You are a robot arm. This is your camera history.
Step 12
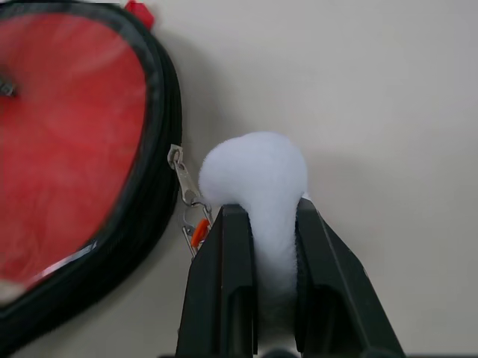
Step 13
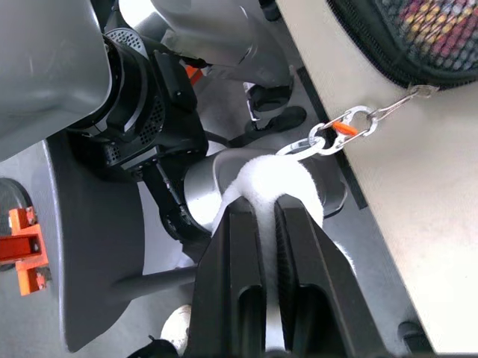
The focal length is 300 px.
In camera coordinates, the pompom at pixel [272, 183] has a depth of 3.7 in.
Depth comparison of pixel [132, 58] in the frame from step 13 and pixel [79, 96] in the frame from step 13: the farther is pixel [132, 58] in the frame from step 13.
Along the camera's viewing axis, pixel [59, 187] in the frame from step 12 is 5.3 in out.
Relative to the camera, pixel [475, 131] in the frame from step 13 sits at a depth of 5.9 in.
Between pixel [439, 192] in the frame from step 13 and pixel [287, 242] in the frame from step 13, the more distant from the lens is pixel [439, 192] in the frame from step 13.
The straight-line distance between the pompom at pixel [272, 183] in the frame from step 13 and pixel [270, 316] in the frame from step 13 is 1.5 in.
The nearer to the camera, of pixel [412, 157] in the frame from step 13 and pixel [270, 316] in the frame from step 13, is pixel [270, 316] in the frame from step 13.
